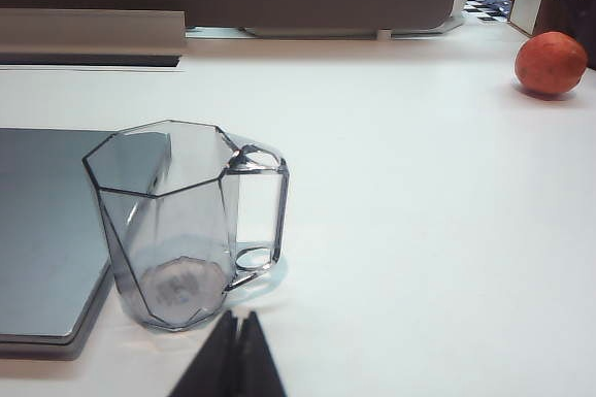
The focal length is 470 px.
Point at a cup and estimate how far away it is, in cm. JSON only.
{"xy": [178, 221], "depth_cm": 23.3}
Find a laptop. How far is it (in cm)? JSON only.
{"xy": [22, 232], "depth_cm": 31.8}
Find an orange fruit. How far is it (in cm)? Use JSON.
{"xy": [550, 63], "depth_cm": 56.7}
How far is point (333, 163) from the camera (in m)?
0.444
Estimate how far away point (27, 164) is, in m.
0.392
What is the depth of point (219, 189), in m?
0.237
